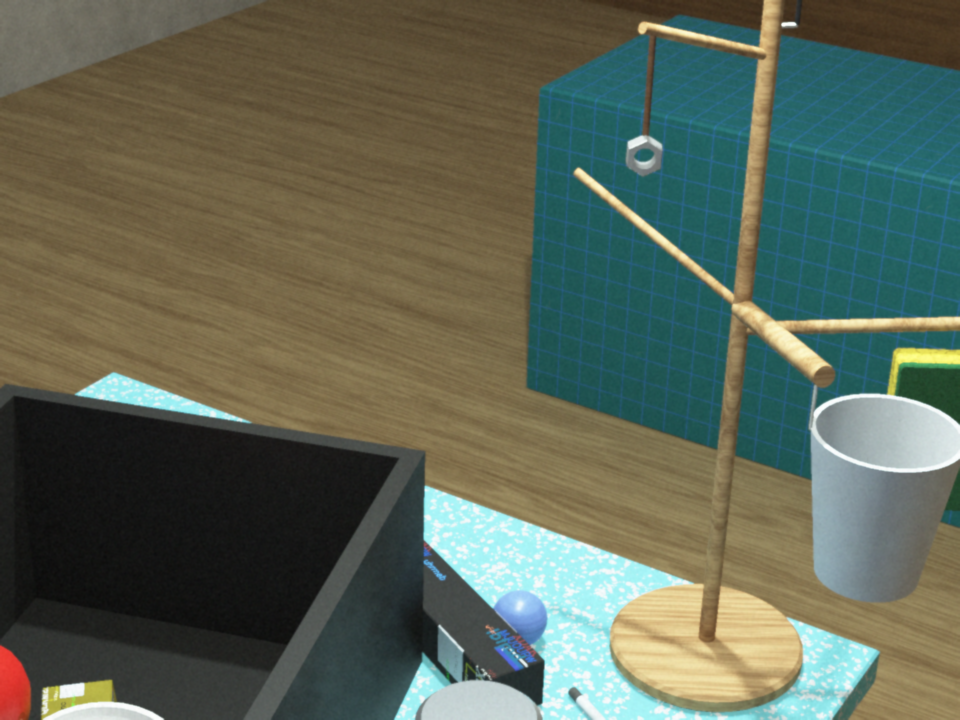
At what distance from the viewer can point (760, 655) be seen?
1.227m

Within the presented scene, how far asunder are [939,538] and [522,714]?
167.4 centimetres

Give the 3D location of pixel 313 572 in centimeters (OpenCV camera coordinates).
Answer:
(-11.3, 14.4, 120.6)

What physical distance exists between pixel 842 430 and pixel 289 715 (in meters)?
0.381

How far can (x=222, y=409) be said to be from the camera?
2.837 meters

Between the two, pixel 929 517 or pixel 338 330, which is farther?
pixel 338 330

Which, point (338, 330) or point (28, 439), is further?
point (338, 330)

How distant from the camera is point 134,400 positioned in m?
1.547

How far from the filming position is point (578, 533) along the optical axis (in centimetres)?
254.8

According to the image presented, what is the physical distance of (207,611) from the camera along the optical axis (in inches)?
49.04

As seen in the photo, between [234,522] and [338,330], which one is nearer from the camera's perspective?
[234,522]

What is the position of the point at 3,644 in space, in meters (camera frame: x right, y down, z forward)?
(-0.331, 0.197, 1.233)

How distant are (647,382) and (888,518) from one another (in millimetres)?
1759

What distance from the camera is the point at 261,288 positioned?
10.605 ft

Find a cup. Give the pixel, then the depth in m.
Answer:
(876, 503), 1.021 m

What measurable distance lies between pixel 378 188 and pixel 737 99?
117.7 cm

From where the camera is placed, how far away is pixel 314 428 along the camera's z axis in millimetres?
2791

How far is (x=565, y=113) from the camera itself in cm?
267.2
